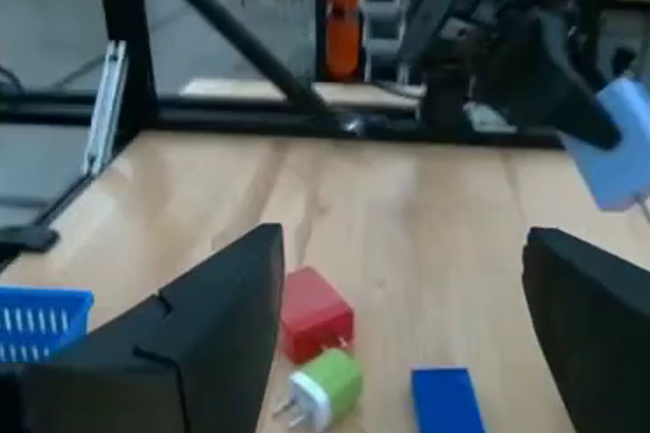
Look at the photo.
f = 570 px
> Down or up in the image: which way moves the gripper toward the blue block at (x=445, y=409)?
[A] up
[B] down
B
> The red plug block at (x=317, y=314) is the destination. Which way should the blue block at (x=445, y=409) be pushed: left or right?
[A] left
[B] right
A
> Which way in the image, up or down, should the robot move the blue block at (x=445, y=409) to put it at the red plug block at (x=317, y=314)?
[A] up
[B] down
A
